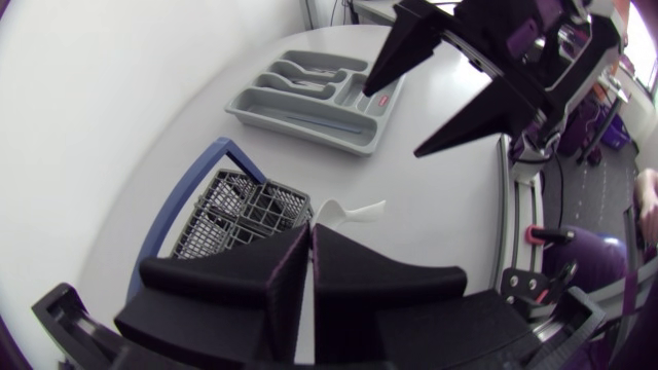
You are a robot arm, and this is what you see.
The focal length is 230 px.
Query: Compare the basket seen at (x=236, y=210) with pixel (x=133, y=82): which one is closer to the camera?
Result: The basket seen at (x=236, y=210).
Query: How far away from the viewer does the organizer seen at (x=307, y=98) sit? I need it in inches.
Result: 18.8 in.
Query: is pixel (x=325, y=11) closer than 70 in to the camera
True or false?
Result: True.
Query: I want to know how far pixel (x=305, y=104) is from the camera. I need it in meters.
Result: 0.489 m.
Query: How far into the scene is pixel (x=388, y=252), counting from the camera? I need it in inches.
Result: 12.7 in.
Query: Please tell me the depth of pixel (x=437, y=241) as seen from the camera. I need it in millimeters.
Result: 314 mm.
